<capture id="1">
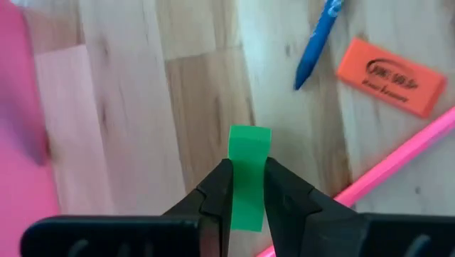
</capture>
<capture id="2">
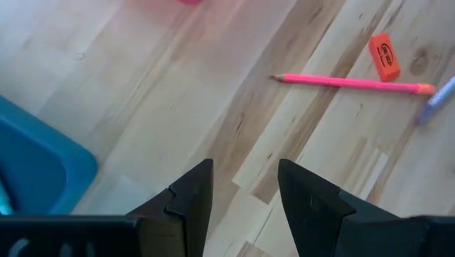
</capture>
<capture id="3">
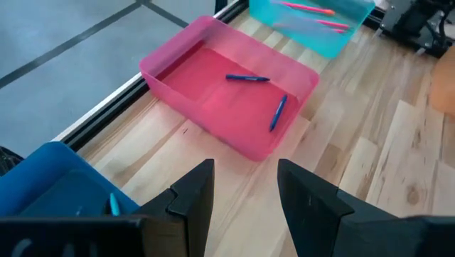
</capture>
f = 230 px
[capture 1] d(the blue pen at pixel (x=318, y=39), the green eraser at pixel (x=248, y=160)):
68 mm
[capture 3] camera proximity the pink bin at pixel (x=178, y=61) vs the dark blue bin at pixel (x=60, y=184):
The dark blue bin
